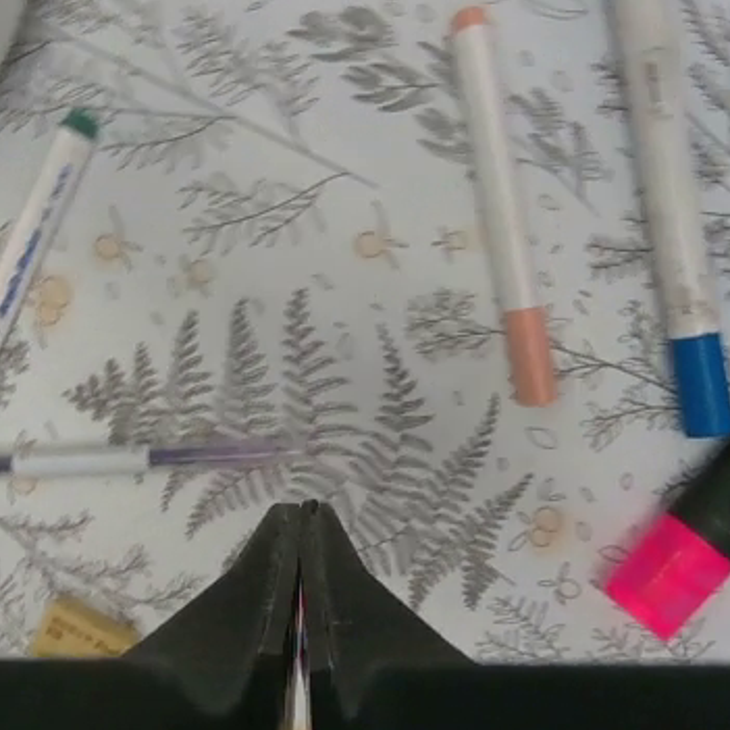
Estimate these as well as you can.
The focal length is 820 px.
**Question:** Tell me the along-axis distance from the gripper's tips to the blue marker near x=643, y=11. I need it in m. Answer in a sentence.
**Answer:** Depth-wise, along the approach, the blue marker near x=643, y=11 lies in front of the fingers by 0.159 metres.

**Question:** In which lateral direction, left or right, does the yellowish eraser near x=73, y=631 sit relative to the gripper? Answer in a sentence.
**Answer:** The yellowish eraser near x=73, y=631 lies to the gripper's left.

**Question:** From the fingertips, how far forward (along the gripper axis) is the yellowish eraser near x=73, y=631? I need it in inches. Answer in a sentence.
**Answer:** Depth-wise, along the approach, the yellowish eraser near x=73, y=631 lies in front of the fingers by 1.6 inches.

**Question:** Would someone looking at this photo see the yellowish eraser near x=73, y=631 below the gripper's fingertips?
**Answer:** Yes.

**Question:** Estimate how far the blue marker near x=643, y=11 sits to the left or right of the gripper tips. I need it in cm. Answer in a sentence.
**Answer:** The left/right gap between the gripper fingers and the blue marker near x=643, y=11 measures 9.7 centimetres right.

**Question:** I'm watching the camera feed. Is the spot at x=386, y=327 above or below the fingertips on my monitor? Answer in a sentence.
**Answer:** In the picture, the spot at x=386, y=327 is above the fingertips.

